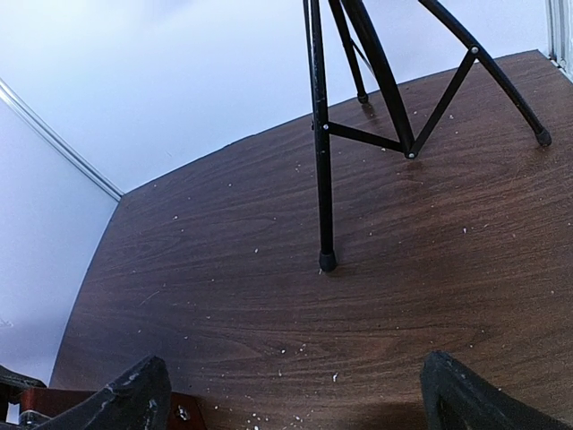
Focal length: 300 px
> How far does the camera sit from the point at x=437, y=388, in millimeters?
About 79 millimeters.
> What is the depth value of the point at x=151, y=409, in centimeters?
About 7.6 centimeters.
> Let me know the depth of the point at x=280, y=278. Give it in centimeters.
About 36.5 centimeters.
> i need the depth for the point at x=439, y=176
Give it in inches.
About 13.2 inches.
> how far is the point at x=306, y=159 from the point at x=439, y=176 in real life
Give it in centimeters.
About 21.4 centimeters.
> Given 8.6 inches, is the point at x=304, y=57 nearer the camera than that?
No.
